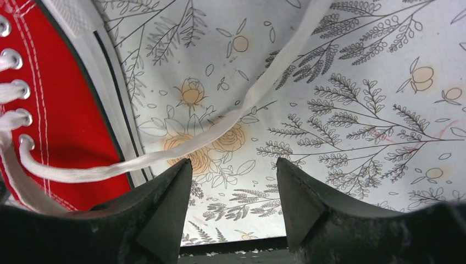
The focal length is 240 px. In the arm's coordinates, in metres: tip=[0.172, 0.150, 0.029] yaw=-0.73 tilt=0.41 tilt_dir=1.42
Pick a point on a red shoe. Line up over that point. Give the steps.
Red shoe: pixel (62, 93)
Going straight down, the gripper lands at: (243, 140)
Offset right in the picture ≈ -0.095 m
Offset up in the picture ≈ 0.045 m
Picture right, in the arm's axes = (cos(yaw), sin(yaw)) = (cos(-0.73), sin(-0.73)) = (0.745, -0.667)
Picture up, in the arm's axes = (-sin(yaw), cos(yaw)) = (0.667, 0.745)
Move = offset right × picture right + offset up × picture up = -0.095 × (0.745, -0.667) + 0.045 × (0.667, 0.745) = (-0.041, 0.097) m
New position = tip + move = (0.172, 0.150) + (-0.041, 0.097) = (0.131, 0.247) m
Distance to move = √((-0.041)² + 0.097²) = 0.105 m
Lined up to begin with (within 0.02 m)? 0.105 ≥ 0.02, so no
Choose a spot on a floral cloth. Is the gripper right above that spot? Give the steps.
Floral cloth: pixel (360, 114)
Going straight down, the gripper lands at: (243, 140)
Offset right in the picture ≈ 0.072 m
Offset up in the picture ≈ 0.029 m
Picture right, in the arm's axes = (cos(yaw), sin(yaw)) = (cos(-0.73), sin(-0.73)) = (0.745, -0.667)
Picture up, in the arm's axes = (-sin(yaw), cos(yaw)) = (0.667, 0.745)
Move = offset right × picture right + offset up × picture up = 0.072 × (0.745, -0.667) + 0.029 × (0.667, 0.745) = (0.073, -0.026) m
New position = tip + move = (0.172, 0.150) + (0.073, -0.026) = (0.245, 0.124) m
Distance to move = √(0.073² + (-0.026)²) = 0.077 m
Lined up (within 0.02 m)? 0.077 ≥ 0.02, so no
